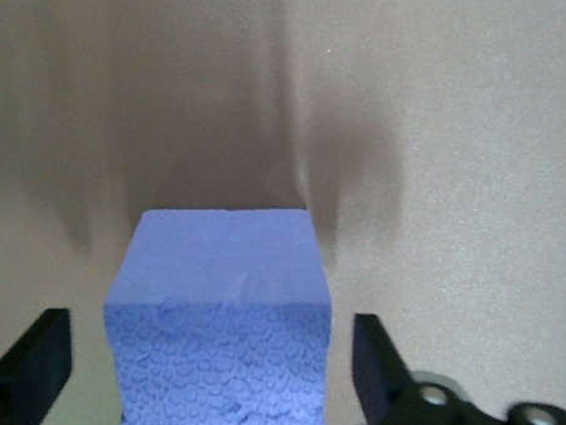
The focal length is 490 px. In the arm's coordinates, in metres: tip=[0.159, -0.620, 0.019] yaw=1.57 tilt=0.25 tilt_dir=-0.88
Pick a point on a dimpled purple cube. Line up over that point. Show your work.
Dimpled purple cube: at (218, 351)
Spot straight below the gripper: (212, 338)
Offset right in the picture ~ 0.012 m
Offset up in the picture ~ 0.024 m (measured in the arm's xy plane; from this camera angle, the point appears below the landing spot)
Picture right, in the arm's axes = (cos(yaw), sin(yaw)) = (cos(1.57), sin(1.57)) = (0.001, 1.000)
Picture up, in the arm's axes = (-sin(yaw), cos(yaw)) = (-1.000, 0.001)
Move = offset right * picture right + offset up * picture up = 0.012 * (0.001, 1.000) + 0.024 * (-1.000, 0.001) = (-0.024, 0.012) m
Goal = tip + move = (0.159, -0.620) + (-0.024, 0.012) = (0.135, -0.608) m
Length of the move = sqrt((-0.024)**2 + 0.012**2) = 0.027 m
Lined up already (within 0.02 m)? 0.027 >= 0.02, so no
